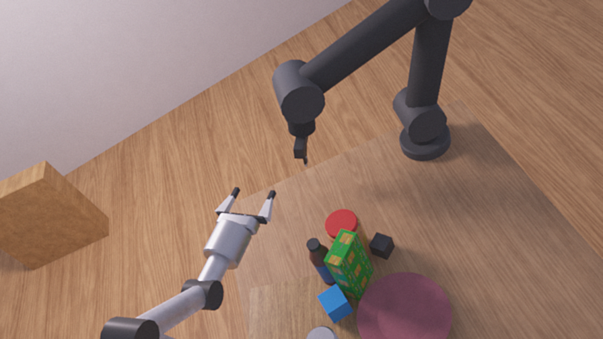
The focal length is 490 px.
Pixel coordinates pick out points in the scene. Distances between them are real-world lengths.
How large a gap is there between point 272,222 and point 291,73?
44.2 centimetres

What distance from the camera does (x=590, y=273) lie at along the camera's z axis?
0.990m

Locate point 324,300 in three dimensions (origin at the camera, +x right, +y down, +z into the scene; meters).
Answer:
(0.050, 0.292, 1.090)

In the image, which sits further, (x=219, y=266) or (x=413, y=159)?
(x=413, y=159)

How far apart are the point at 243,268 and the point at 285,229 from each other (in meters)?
0.149

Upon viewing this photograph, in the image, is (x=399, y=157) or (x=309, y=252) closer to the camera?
(x=309, y=252)

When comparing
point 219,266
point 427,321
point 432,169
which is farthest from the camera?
point 432,169

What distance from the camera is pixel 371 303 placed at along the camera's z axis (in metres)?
1.093

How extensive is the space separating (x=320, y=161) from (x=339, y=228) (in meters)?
1.485

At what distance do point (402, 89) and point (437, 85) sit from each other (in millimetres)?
118

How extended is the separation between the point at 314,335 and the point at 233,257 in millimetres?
240

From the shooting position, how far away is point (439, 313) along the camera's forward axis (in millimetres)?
1028

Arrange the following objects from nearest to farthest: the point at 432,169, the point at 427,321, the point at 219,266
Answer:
1. the point at 219,266
2. the point at 427,321
3. the point at 432,169

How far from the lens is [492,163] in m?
1.236

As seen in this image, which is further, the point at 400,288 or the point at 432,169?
the point at 432,169

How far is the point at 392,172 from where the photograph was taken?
1323mm

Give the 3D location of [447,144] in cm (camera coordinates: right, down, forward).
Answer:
(38.3, -6.6, 129.2)

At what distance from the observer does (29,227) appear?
2566mm

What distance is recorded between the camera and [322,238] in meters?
1.263

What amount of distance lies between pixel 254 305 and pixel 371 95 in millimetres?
1821

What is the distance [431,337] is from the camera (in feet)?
3.295

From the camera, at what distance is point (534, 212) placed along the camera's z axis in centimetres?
111.3

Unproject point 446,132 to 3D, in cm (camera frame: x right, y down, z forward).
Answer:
(38.5, -9.7, 130.3)
